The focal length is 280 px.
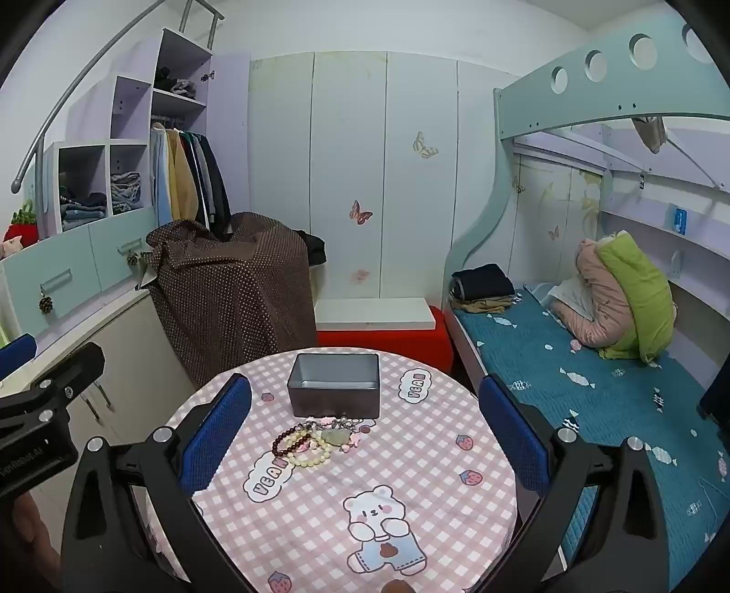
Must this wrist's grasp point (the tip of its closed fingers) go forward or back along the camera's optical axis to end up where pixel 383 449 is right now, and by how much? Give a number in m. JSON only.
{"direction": "forward", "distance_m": 0.239}

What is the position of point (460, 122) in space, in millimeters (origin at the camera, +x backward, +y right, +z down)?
(-1249, 518, -945)

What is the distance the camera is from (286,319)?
3.360ft

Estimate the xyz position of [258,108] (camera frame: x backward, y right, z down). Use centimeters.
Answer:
(-122.0, -58.9, -103.6)

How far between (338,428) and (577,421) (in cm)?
78.8

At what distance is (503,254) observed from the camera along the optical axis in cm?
152.3

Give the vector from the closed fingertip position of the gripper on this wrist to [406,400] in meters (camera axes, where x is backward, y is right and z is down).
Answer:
(-0.335, 0.072, 0.144)

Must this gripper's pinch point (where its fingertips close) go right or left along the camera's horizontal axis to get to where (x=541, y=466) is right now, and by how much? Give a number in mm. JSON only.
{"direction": "right", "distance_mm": 48}

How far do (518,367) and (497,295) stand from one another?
50.3 centimetres

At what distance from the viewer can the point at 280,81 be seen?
1163 millimetres

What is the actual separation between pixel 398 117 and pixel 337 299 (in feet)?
3.55

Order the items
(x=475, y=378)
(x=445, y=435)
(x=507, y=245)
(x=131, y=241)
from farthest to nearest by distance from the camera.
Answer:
(x=507, y=245) → (x=475, y=378) → (x=131, y=241) → (x=445, y=435)

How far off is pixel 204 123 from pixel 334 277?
47.10 inches

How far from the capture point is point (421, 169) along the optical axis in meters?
1.37

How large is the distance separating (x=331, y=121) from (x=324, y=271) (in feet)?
2.78

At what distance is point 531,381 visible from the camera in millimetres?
859

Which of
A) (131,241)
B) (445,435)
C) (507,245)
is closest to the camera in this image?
(445,435)

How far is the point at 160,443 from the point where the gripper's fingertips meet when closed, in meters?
0.09

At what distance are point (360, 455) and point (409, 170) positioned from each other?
1.37 m

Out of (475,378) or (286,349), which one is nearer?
(286,349)

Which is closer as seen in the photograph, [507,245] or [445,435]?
[445,435]

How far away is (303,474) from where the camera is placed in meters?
0.33

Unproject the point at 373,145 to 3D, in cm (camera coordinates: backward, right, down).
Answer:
(-132.7, 4.5, -79.1)

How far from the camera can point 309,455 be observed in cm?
35.9

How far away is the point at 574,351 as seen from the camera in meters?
0.99

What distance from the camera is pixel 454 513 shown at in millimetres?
258
